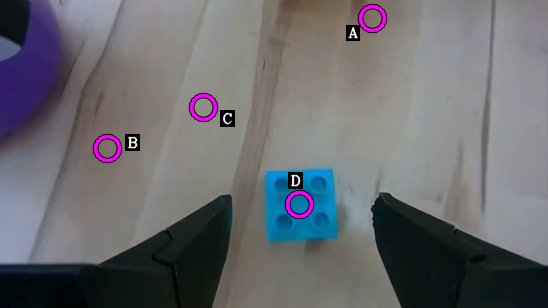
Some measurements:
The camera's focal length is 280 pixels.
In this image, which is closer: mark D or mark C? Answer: mark D
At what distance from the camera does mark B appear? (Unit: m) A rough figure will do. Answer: 0.15
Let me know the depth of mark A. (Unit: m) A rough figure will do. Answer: 0.17
